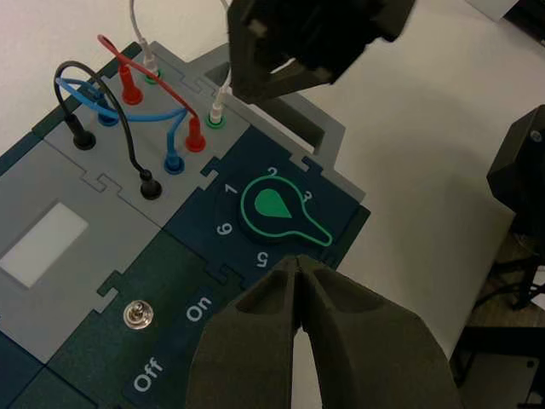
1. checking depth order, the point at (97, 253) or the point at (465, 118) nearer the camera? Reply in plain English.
Between the point at (97, 253) and the point at (465, 118), the lens is nearest to the point at (97, 253).
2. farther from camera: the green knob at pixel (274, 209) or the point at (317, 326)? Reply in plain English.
Looking at the green knob at pixel (274, 209) and the point at (317, 326), the one further back is the green knob at pixel (274, 209).
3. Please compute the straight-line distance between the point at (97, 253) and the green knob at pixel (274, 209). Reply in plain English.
The straight-line distance between the point at (97, 253) and the green knob at pixel (274, 209) is 11.3 cm.
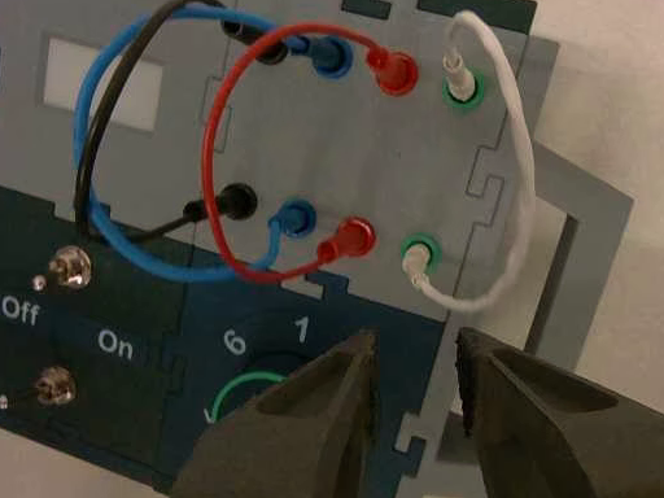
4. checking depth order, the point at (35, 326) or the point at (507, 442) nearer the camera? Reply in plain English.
Between the point at (35, 326) and the point at (507, 442), the lens is nearest to the point at (507, 442).
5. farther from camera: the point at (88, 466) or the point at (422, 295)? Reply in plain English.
Looking at the point at (88, 466) and the point at (422, 295), the one further back is the point at (88, 466).
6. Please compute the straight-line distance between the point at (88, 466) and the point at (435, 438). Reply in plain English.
The straight-line distance between the point at (88, 466) and the point at (435, 438) is 26.2 cm.
